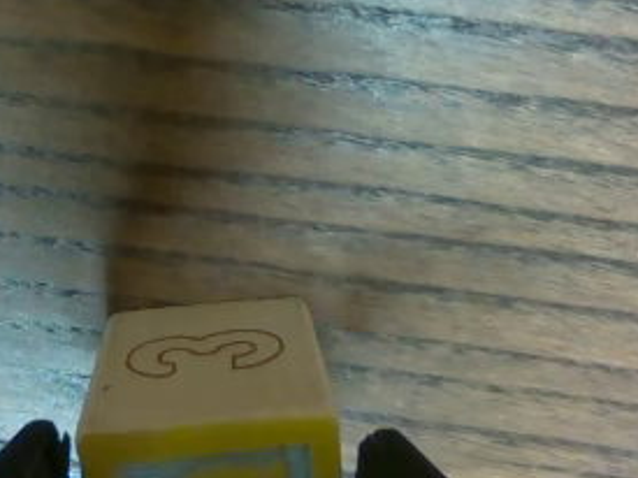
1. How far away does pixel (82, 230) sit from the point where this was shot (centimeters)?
10 cm.
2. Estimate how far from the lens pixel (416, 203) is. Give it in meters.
0.11 m or so.
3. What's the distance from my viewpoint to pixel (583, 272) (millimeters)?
The depth is 118 mm.
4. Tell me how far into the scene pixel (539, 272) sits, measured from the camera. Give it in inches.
It's roughly 5 in from the lens.
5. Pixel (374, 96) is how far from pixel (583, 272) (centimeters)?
Around 4 cm, point to point.
